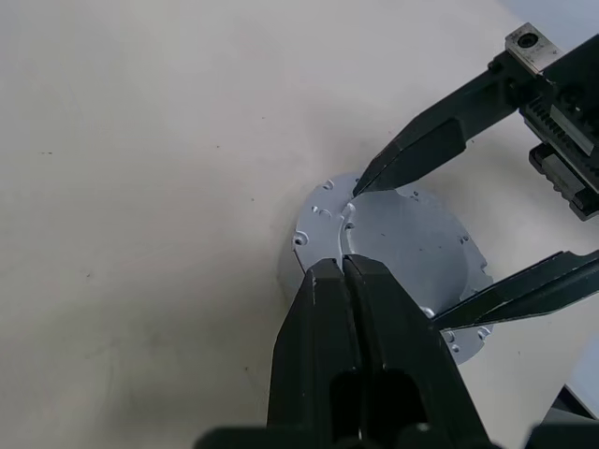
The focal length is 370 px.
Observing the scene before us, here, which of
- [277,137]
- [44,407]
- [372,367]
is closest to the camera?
[372,367]

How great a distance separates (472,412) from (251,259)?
0.391ft

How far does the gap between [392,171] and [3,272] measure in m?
0.151

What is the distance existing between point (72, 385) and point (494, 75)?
0.183 m

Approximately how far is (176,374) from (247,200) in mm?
84

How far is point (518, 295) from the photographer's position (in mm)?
117

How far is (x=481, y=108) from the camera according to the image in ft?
0.466

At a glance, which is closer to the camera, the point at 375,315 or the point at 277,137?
the point at 375,315

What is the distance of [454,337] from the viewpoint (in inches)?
5.31

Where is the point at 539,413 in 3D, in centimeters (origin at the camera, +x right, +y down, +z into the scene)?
(11.4, 8.9, 17.5)

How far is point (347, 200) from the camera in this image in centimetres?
15.6

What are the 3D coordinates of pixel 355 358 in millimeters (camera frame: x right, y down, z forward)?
(9, 22, 61)

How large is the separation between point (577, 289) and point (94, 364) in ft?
0.521

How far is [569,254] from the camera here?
11.6 cm

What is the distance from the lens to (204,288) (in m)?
0.151

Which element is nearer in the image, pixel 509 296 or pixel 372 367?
pixel 372 367

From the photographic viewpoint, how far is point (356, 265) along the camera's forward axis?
0.086 metres

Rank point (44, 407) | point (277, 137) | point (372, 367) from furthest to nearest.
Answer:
point (277, 137), point (44, 407), point (372, 367)

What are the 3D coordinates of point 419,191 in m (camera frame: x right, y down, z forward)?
(0.055, -0.017, 0.169)

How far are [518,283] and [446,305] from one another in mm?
28

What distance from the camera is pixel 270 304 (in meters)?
0.156

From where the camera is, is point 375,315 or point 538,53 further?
point 538,53

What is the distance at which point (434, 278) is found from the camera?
0.146 meters
